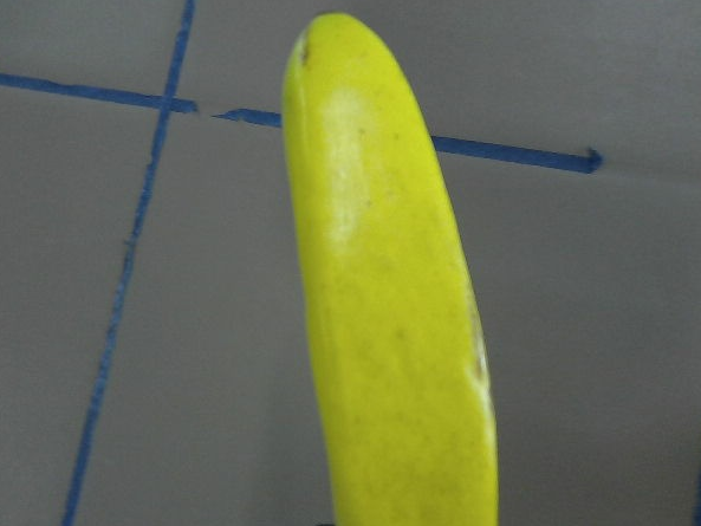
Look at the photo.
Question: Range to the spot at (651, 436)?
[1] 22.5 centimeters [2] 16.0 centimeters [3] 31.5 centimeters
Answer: [3] 31.5 centimeters

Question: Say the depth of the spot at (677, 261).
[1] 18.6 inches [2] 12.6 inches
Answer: [2] 12.6 inches

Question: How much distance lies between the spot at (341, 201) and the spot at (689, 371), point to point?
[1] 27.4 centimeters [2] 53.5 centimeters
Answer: [1] 27.4 centimeters

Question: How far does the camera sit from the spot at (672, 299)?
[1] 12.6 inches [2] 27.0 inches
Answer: [1] 12.6 inches

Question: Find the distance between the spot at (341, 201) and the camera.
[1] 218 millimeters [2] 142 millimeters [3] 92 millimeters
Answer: [2] 142 millimeters

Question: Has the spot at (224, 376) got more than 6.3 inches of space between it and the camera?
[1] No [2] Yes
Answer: [2] Yes

